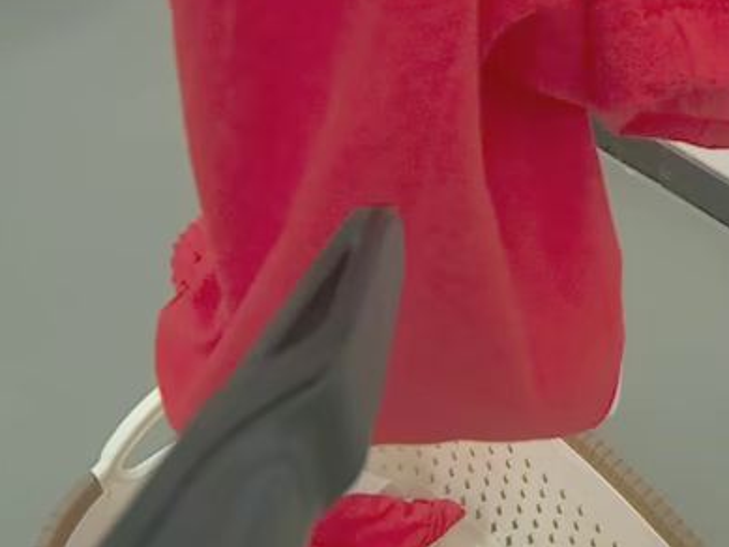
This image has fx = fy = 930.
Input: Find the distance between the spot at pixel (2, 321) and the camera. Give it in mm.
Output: 697 mm
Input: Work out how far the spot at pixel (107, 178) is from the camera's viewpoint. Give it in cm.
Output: 78.7 cm
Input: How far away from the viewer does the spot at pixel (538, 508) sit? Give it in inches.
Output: 18.6 in
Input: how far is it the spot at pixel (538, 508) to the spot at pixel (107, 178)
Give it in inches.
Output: 18.5 in
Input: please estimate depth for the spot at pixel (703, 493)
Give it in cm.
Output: 59.0 cm
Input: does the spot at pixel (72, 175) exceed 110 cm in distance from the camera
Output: nope
